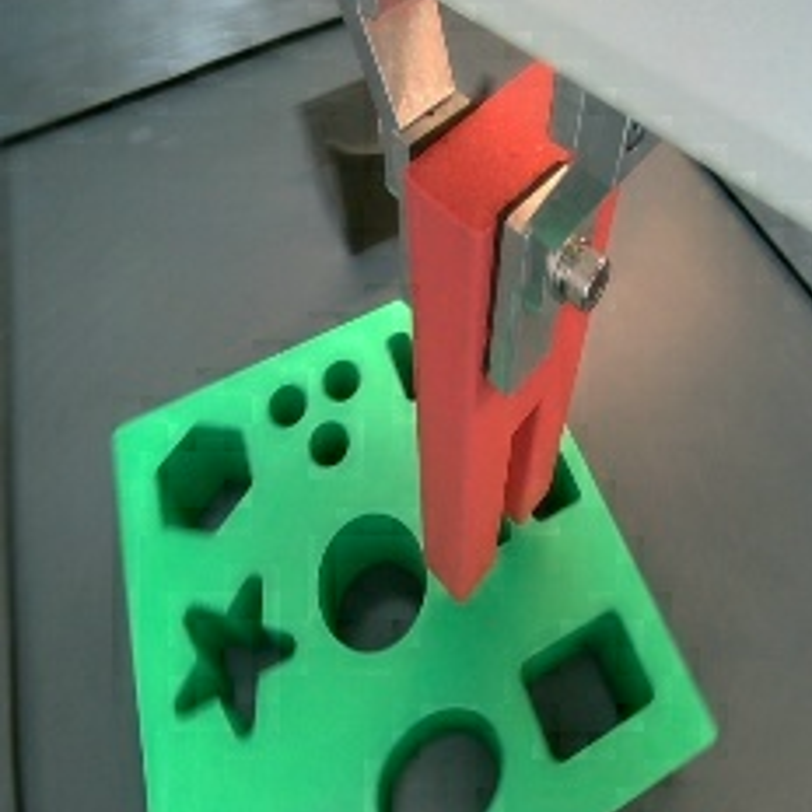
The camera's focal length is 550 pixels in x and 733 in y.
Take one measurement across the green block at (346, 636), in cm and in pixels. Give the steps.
Real size ≈ 22.9 cm
Edge pixels: (140, 729), (609, 518)
Size in pixels = √((609 − 140)² + (729 − 518)²) = 514 px
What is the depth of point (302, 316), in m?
0.394
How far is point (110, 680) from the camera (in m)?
0.294
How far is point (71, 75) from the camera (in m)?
0.519
